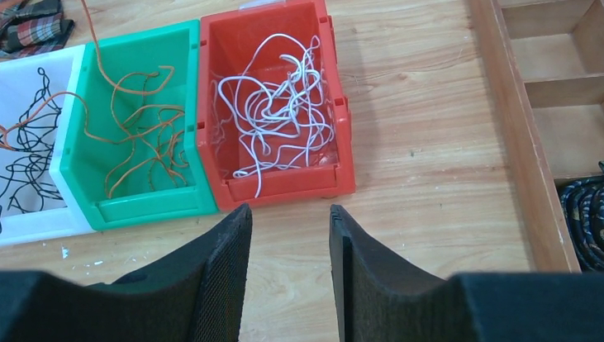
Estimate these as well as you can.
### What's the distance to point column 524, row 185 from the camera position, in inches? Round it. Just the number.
11

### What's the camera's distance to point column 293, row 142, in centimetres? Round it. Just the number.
34

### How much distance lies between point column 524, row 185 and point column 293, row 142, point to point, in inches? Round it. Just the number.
8

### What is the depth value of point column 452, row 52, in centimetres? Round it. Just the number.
37

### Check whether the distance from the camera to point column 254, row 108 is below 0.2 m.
no

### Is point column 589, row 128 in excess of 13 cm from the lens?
yes

